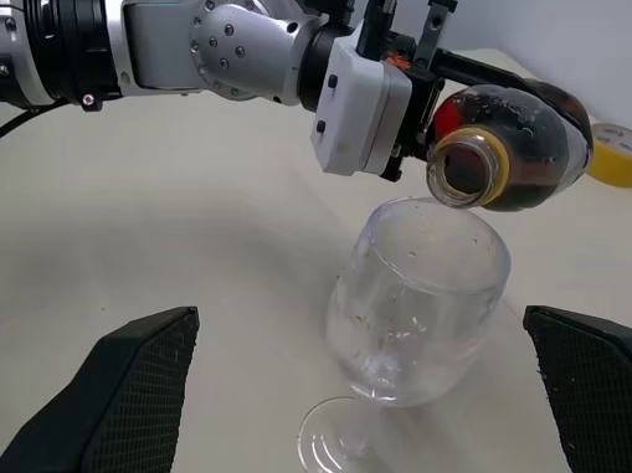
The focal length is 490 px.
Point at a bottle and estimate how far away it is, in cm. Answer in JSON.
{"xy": [504, 152], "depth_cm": 18.9}
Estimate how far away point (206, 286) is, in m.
0.388
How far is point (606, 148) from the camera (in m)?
0.567
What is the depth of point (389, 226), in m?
0.203
